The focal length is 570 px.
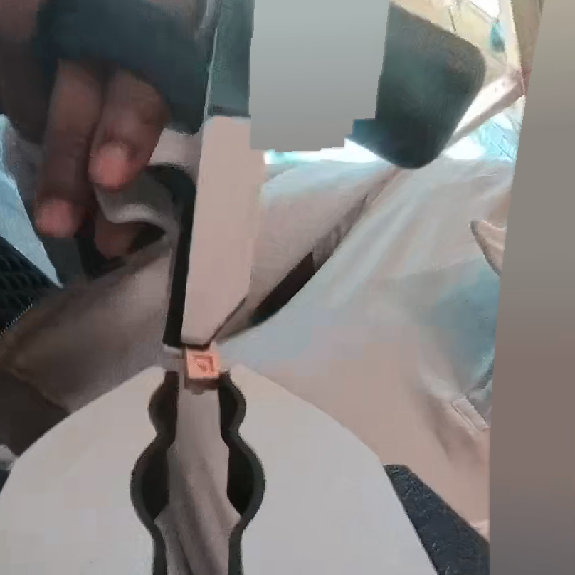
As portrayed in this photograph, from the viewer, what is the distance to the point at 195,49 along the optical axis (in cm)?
16.5

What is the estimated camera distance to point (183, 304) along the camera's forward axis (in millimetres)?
136

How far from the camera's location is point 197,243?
139mm

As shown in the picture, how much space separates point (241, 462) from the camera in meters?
0.098

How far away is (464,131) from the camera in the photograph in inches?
200.49

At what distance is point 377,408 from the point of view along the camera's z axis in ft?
0.866

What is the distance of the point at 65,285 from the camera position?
0.284 meters

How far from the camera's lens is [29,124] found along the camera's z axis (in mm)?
183
